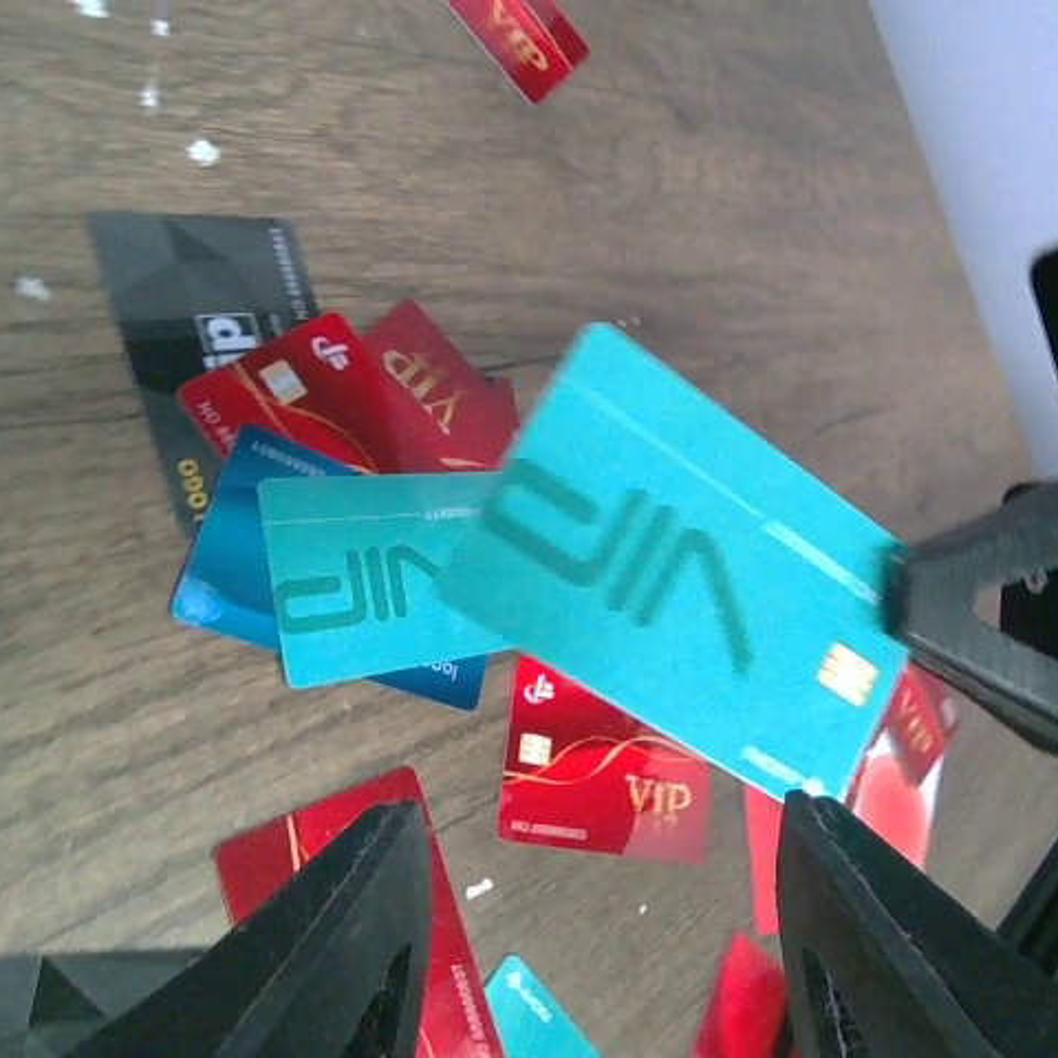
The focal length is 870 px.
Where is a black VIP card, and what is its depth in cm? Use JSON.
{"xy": [206, 287], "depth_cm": 22.4}
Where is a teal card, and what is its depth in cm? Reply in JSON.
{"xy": [651, 549], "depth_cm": 14.5}
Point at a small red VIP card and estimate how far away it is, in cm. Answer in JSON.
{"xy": [594, 781], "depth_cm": 26.9}
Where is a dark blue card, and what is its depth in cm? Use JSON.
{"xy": [225, 585], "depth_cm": 20.8}
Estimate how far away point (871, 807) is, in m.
0.359
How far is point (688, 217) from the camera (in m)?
0.373
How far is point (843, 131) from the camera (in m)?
0.492
